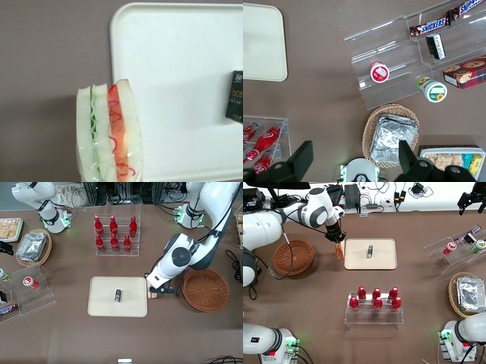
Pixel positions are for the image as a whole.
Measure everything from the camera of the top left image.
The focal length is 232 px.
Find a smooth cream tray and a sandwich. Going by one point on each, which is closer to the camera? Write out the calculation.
Smooth cream tray: at (202, 90), depth ≈ 35.0 cm
Sandwich: at (110, 149), depth ≈ 17.7 cm
Compare the depths: 17.7 < 35.0
Closer: sandwich
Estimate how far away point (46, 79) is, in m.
0.312
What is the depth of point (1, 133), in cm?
31.7
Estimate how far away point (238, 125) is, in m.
0.373
